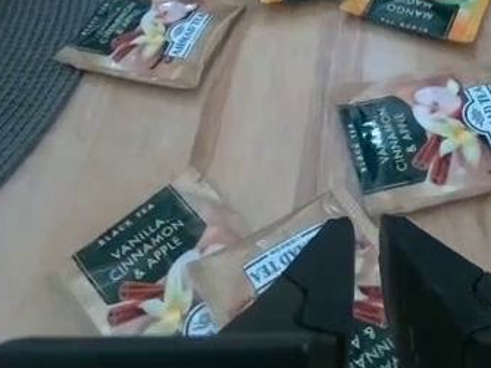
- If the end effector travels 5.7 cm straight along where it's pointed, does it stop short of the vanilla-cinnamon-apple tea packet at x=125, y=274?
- No.
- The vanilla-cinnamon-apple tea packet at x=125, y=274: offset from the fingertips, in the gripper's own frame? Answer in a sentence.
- Measured from the fingertips in the end effector's frame, the vanilla-cinnamon-apple tea packet at x=125, y=274 lies 3.0 in to the left, 1.7 in down and 1.7 in forward.
